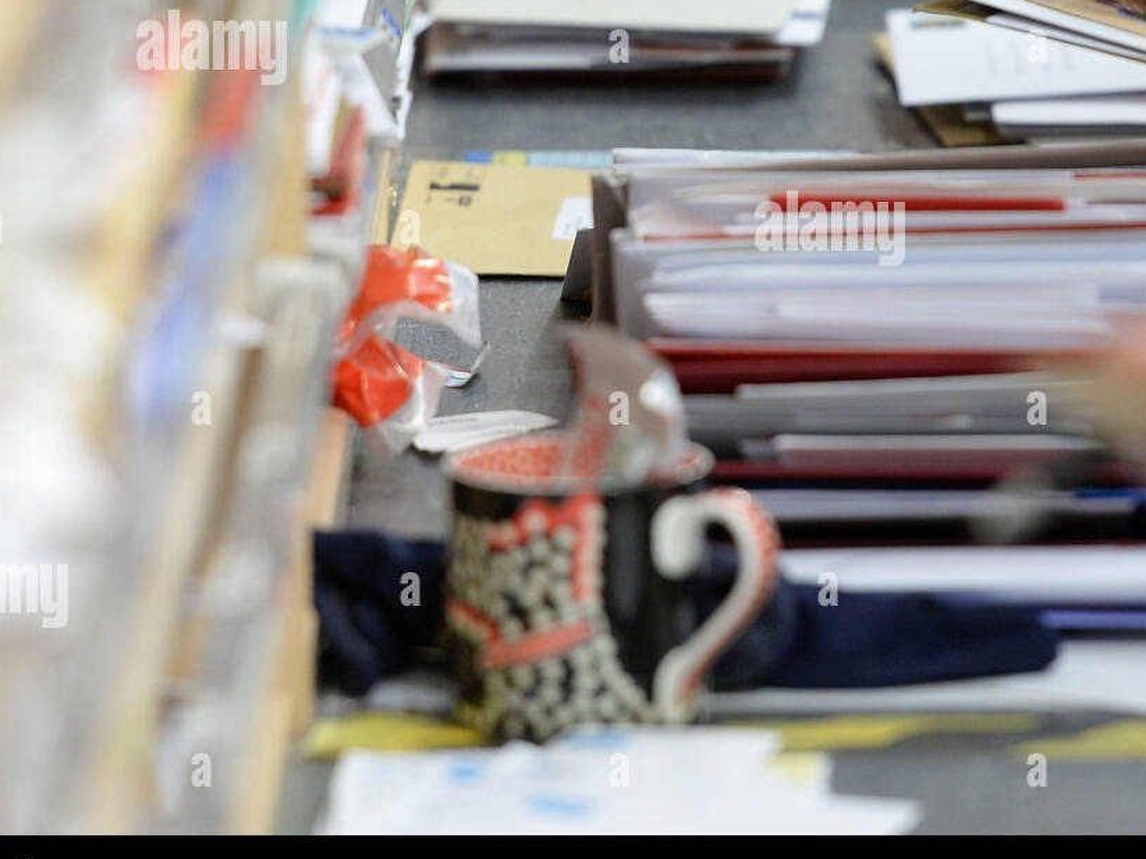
* **sensor-to-manila envelope at (496,216) distance:** 147 centimeters
* **depth reading for the blue fabric cloth at (749,662):** 103 centimeters
* **the point at (770,45) depth value:** 174 centimeters
* **the patterned mug at (588,589) range from camera:** 98 centimeters
* **straight-line distance the white paper at (602,788) to the blue fabric cloth at (749,662):** 9 centimeters
